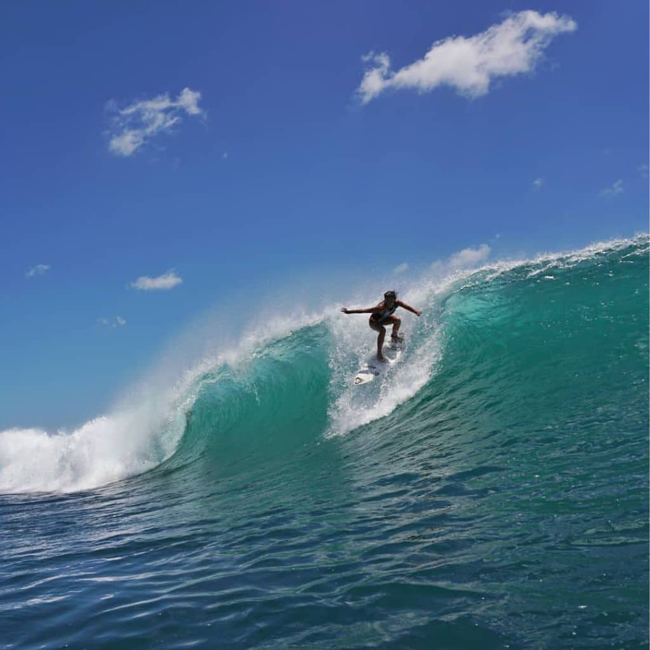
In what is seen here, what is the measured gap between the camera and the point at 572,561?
365cm

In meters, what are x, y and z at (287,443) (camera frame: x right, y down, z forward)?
(-0.82, 2.58, 11.38)

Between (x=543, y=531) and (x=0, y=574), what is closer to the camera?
(x=543, y=531)

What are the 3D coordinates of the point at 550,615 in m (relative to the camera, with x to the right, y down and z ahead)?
(1.33, 1.72, 3.09)

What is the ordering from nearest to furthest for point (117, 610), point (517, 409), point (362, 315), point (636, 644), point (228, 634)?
point (636, 644) < point (228, 634) < point (117, 610) < point (517, 409) < point (362, 315)

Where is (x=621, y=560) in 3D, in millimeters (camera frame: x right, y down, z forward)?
(2001, 1593, 3525)

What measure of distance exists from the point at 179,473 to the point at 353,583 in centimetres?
888

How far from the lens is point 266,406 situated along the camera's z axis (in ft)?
48.4

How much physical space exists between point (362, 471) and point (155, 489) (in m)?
5.23

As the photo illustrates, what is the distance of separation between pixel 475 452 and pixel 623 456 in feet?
6.24

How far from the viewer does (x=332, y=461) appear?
348 inches

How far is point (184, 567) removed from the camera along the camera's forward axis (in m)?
5.06

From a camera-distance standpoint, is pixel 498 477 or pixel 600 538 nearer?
pixel 600 538

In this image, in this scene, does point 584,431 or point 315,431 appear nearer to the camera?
point 584,431

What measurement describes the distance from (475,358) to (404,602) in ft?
31.5

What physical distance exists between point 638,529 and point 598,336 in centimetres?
819

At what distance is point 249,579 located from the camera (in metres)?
4.41

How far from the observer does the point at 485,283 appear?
15.9 meters

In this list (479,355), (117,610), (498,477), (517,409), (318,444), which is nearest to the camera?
(117,610)

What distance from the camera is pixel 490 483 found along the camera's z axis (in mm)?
5730

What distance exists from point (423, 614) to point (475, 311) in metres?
12.2

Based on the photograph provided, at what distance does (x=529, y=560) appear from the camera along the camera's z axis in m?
3.81

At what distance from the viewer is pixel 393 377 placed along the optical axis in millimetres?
12477
